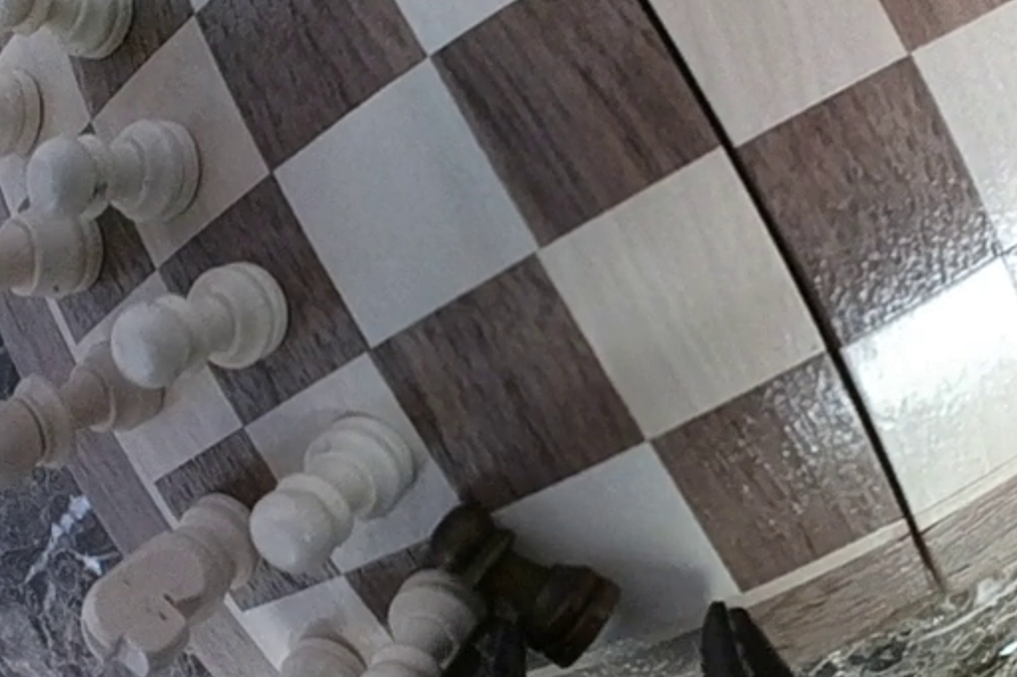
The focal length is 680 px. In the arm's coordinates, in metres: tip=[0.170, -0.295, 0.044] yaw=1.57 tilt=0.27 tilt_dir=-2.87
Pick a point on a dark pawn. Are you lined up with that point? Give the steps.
Dark pawn: pixel (565, 604)
Where the gripper would land: (616, 630)
Offset right in the image ~ -0.007 m
Offset up in the image ~ 0.006 m
Image right, in the arm's axes = (cos(yaw), sin(yaw)) = (cos(1.57), sin(1.57)) = (0.001, 1.000)
Image up, in the arm's axes = (-sin(yaw), cos(yaw)) = (-1.000, 0.001)
Move = offset right * image right + offset up * image up = -0.007 * (0.001, 1.000) + 0.006 * (-1.000, 0.001) = (-0.006, -0.007) m
New position = tip + move = (0.170, -0.295) + (-0.006, -0.007) = (0.164, -0.302) m
Length of the move = sqrt((-0.006)**2 + (-0.007)**2) = 0.009 m
Lined up (within 0.02 m)? 0.009 < 0.02, so yes
